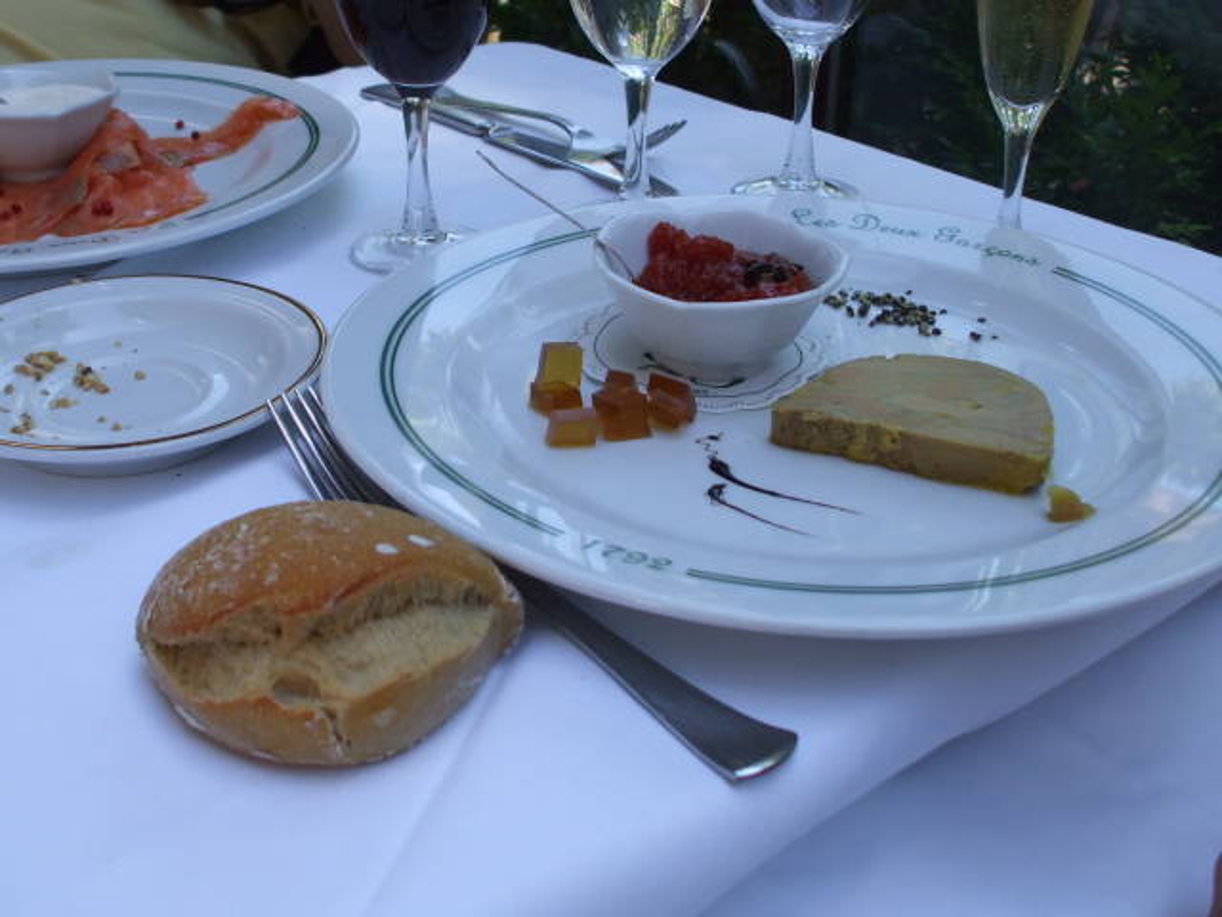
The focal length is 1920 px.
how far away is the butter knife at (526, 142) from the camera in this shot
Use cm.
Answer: approximately 90.9 centimeters
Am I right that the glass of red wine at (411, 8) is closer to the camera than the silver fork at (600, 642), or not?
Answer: no
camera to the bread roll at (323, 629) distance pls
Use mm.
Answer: approximately 531 millimeters
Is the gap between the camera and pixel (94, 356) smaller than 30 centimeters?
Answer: no
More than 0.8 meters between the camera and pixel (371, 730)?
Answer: no
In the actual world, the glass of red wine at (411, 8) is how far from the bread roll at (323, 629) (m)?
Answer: approximately 0.310 meters
